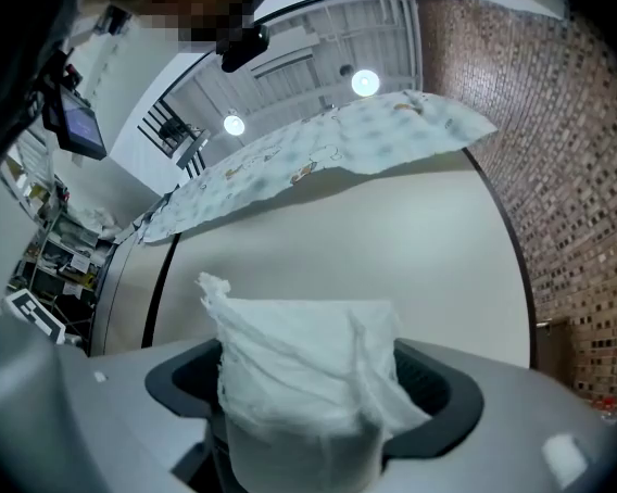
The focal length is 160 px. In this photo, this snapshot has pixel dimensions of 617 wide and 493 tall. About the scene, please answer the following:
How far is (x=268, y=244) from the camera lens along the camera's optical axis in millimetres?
307

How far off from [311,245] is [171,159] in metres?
3.039

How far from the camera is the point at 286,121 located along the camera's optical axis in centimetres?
300.2

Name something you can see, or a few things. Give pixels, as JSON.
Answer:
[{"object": "toilet paper roll", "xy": [302, 382]}]

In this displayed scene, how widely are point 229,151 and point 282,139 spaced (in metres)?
3.867

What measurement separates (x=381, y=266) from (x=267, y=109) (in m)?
4.062

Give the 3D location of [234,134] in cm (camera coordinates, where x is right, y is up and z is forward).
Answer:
(-166.5, 255.7, 313.0)

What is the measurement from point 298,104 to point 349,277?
12.917ft

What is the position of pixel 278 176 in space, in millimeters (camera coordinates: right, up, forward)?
(-70, 167, 371)

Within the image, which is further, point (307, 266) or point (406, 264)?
point (307, 266)

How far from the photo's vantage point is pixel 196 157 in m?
2.661

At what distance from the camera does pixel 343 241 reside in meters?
0.244

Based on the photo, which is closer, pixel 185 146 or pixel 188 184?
pixel 188 184

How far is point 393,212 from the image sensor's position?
23.0cm

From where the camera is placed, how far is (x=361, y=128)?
351 millimetres

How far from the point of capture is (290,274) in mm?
257

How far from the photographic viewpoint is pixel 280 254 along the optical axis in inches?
11.17

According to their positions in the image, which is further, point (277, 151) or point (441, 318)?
point (277, 151)
